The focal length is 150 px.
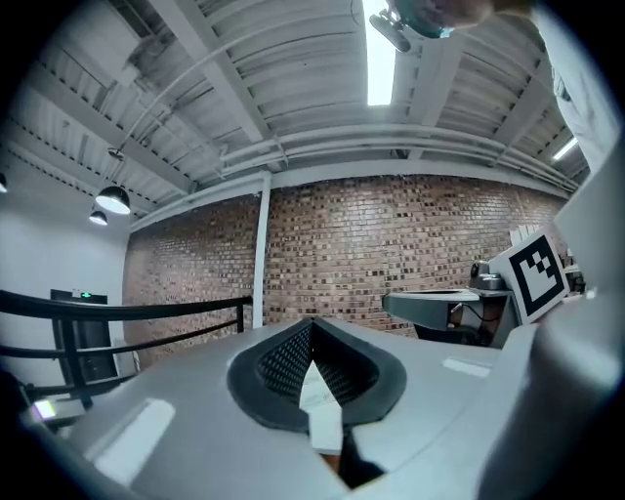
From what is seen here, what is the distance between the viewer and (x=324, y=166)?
1823mm

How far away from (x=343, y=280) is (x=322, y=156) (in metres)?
1.735

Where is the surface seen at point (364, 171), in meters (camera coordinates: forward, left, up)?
(1.700, -0.652, 0.978)

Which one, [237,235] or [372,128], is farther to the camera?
[237,235]

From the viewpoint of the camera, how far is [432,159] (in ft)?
5.105

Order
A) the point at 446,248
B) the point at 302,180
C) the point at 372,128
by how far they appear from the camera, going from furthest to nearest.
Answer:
the point at 302,180 > the point at 446,248 > the point at 372,128

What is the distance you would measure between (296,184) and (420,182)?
159.9 centimetres

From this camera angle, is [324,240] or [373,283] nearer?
[373,283]

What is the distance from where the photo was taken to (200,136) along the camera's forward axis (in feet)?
4.249

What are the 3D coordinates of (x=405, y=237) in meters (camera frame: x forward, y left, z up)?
(1.434, -0.990, 0.112)

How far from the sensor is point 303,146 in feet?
4.849

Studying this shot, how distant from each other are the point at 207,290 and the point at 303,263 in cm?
144.2

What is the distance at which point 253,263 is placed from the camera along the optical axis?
1.708m

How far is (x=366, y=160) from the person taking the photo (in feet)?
5.679

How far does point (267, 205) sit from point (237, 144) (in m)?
1.097

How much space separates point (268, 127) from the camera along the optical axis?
1499 mm

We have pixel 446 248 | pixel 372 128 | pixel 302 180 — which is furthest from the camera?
pixel 302 180

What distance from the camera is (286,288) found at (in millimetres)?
1559

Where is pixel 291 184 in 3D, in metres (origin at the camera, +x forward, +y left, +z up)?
(1.854, 0.289, 0.850)

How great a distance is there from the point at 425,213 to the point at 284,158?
5.802 feet

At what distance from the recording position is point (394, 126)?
1.139 m

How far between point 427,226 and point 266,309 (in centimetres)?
203.9

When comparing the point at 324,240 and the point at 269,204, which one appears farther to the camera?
the point at 269,204
